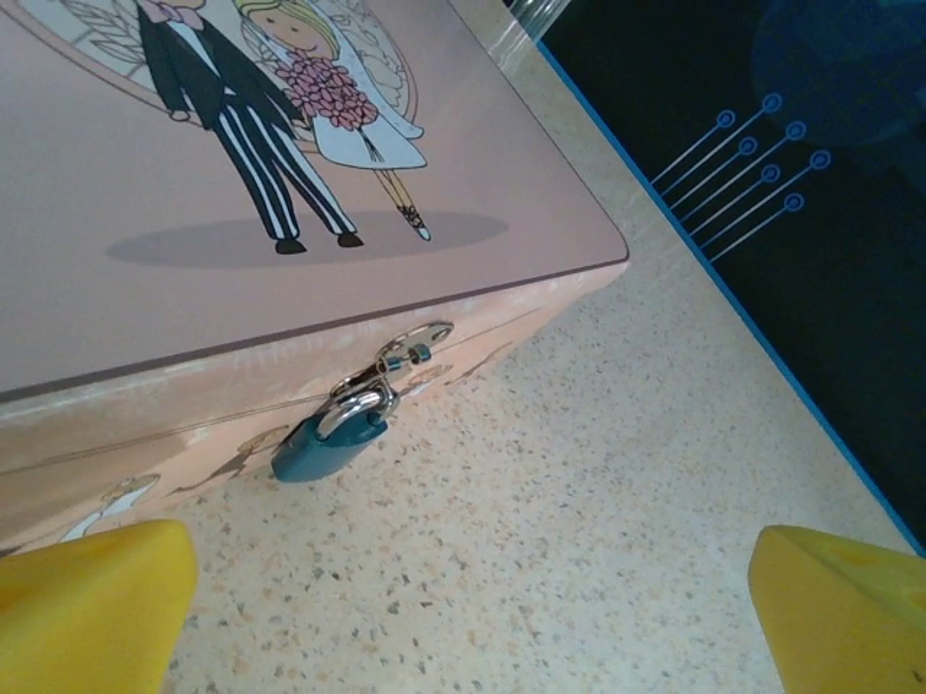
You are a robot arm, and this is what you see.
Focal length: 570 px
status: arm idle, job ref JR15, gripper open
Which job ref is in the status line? The job ref is JR15.
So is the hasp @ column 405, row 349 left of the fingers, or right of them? left
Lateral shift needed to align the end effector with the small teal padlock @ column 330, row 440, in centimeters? left by 4
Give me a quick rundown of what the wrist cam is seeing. A pink box with a cartoon bride and groom on its lid sits on a speckled light surface, with a teal padlock on its front latch. A dark panel with a blue edge and circuit-like graphics is at the upper right. Two yellow gripper fingers show at the bottom corners.
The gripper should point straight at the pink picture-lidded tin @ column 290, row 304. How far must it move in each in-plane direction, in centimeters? left by 3, then up by 3
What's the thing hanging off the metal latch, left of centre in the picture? A teal padlock
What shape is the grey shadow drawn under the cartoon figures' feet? It's a long, flat oval.
